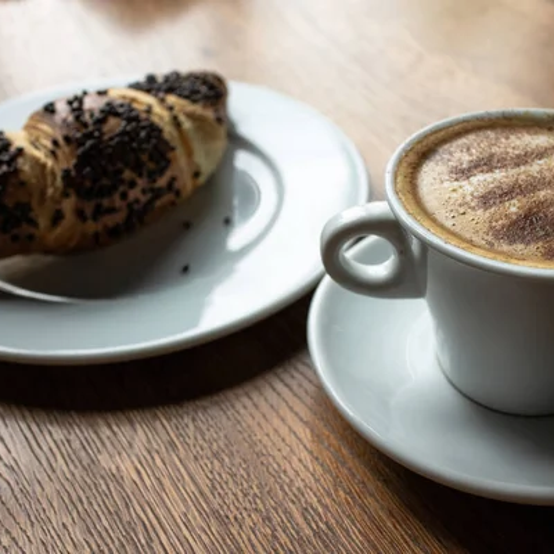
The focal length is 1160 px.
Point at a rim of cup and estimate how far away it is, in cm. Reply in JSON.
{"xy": [549, 272], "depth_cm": 32.0}
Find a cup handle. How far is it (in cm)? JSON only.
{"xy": [364, 273], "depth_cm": 38.0}
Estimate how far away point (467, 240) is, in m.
0.342
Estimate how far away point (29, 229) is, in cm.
45.2
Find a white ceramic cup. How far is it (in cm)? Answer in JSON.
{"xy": [507, 301], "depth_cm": 33.7}
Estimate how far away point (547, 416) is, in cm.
36.6
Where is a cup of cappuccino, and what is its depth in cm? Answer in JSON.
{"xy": [529, 245], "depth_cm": 33.6}
